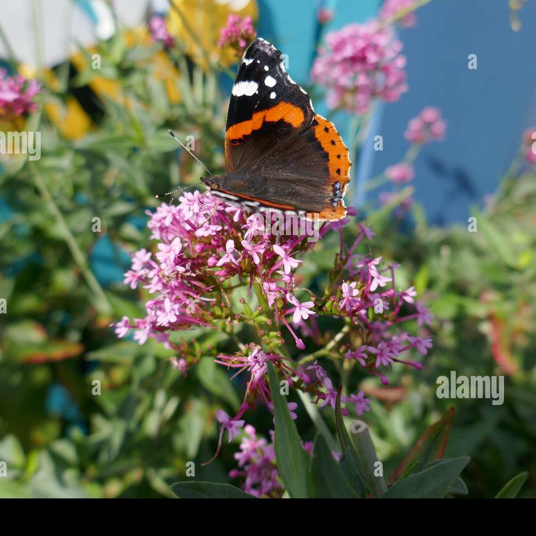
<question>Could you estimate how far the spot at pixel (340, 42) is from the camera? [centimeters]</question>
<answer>18.3cm</answer>
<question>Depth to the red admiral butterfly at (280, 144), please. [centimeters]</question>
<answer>13.6cm</answer>
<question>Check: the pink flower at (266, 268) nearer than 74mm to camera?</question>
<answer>No</answer>
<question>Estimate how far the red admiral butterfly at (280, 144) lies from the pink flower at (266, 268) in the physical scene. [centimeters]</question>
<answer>3.9cm</answer>
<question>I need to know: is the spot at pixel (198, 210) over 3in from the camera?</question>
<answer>Yes</answer>
